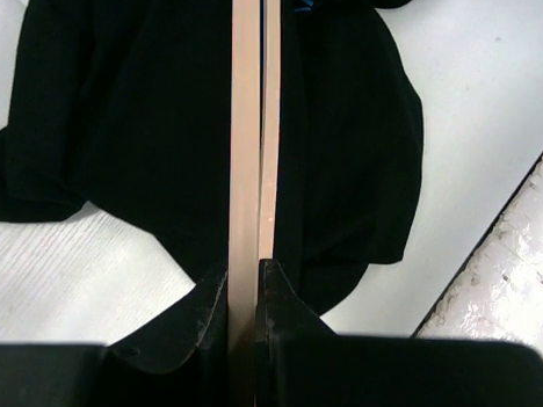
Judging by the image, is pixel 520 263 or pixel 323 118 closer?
pixel 323 118

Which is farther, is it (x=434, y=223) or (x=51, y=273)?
(x=434, y=223)

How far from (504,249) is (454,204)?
0.195 ft

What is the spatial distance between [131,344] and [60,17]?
0.324 m

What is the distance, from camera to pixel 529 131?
403mm

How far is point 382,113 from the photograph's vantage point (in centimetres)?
34.0

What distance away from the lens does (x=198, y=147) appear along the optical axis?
0.987 feet

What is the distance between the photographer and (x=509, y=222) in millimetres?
395

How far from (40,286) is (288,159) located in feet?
0.701

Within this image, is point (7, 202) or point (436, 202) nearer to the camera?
point (7, 202)

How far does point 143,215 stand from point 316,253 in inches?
4.89

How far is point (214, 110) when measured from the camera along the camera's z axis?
30.2 cm

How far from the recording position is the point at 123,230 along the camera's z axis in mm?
352

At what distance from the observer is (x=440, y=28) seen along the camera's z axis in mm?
398

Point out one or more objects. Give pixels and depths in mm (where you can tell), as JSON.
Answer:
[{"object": "bench", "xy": [509, 45], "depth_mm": 406}, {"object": "hanger", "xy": [247, 104]}]

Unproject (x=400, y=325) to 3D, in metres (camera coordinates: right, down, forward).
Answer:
(0.108, 0.102, 0.377)

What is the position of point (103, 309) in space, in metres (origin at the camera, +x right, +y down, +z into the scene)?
(-0.130, 0.082, 0.346)

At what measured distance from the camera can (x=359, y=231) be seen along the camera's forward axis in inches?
13.11
